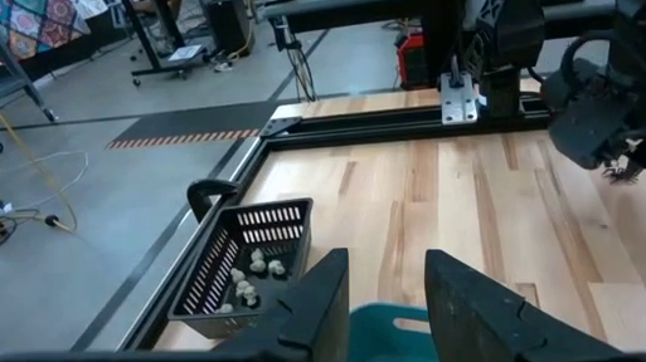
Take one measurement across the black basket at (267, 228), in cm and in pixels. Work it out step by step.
True size: about 15.8 cm
Edges: (213, 337), (280, 202)
Size in pixels = sqrt((280 - 213)^2 + (337 - 202)^2) = 151 px
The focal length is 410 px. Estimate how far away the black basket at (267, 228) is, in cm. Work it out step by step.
Distance from the camera = focal length * true size / size in pixels = 410 * 15.8 / 151 = 42.9 cm
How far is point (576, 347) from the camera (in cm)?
5.9
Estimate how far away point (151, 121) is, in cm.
325.8
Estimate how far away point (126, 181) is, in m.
2.536
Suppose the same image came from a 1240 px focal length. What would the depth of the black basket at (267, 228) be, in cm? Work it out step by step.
Distance from the camera = focal length * true size / size in pixels = 1240 * 15.8 / 151 = 129.7 cm
